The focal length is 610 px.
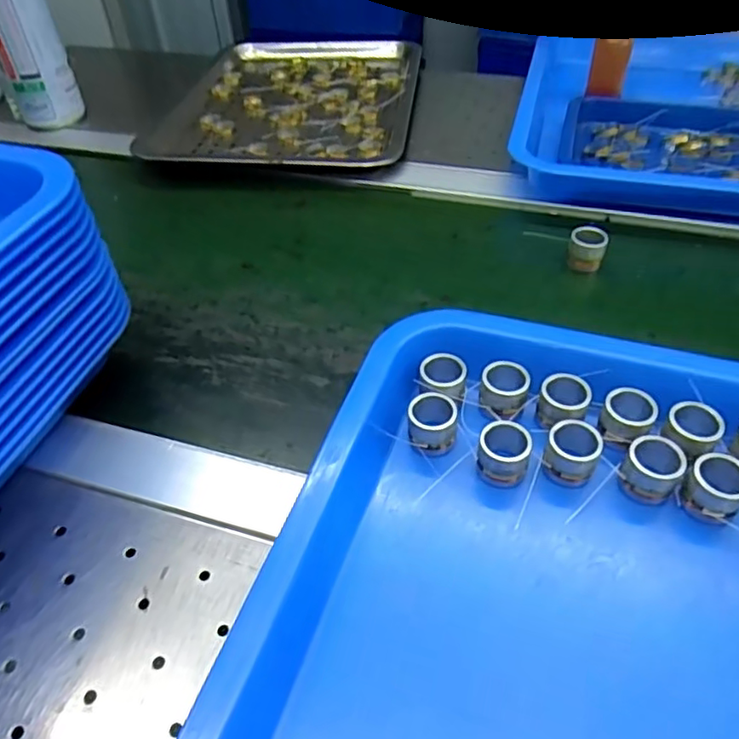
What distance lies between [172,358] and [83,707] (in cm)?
20.1

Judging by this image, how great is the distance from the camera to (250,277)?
44.6 centimetres

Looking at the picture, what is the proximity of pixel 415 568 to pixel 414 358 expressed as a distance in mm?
110

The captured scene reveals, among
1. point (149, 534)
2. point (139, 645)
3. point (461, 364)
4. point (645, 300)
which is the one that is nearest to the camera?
point (139, 645)

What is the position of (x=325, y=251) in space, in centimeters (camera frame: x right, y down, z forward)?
(-3.3, -9.0, 46.4)

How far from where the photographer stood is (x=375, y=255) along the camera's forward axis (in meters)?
0.456

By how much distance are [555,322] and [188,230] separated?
0.295 m

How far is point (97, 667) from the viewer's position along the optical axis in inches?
10.02

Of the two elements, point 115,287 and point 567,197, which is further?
point 567,197

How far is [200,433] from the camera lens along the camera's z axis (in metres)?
0.345

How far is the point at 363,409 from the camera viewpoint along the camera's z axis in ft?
0.988

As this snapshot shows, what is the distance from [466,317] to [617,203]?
247 millimetres

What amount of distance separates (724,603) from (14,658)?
0.303m

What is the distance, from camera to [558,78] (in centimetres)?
66.3

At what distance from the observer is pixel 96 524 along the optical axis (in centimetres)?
30.0

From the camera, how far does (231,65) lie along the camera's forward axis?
2.468 ft

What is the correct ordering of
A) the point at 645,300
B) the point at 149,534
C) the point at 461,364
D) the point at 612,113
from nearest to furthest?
the point at 149,534, the point at 461,364, the point at 645,300, the point at 612,113

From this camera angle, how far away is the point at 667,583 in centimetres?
26.7

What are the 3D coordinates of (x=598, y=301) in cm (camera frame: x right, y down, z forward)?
(15.7, -4.7, 41.9)

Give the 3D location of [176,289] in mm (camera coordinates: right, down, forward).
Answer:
(-139, -58, 440)

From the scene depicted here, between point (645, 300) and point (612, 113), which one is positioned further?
point (612, 113)

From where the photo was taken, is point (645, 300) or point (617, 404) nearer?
point (617, 404)

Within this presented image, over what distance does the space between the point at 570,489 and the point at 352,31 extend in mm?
1649
